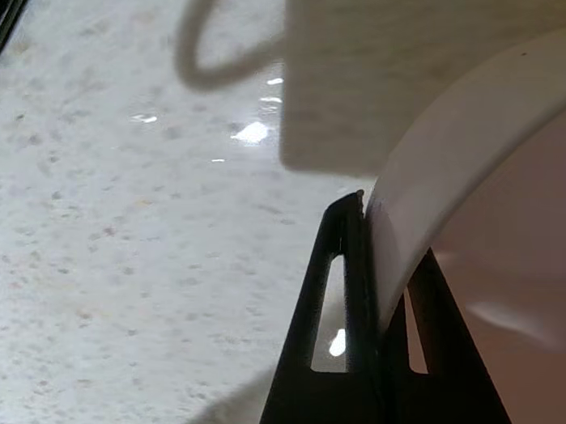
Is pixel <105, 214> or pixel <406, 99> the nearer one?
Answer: pixel <406, 99>
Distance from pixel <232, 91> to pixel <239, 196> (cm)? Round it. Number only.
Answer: 3
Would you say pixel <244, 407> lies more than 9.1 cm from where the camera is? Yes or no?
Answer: Yes
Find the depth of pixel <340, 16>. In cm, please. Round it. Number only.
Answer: 15
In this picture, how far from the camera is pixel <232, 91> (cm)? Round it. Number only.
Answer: 16
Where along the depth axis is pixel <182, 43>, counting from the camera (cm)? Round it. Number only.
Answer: 15
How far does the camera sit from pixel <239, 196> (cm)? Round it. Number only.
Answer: 17
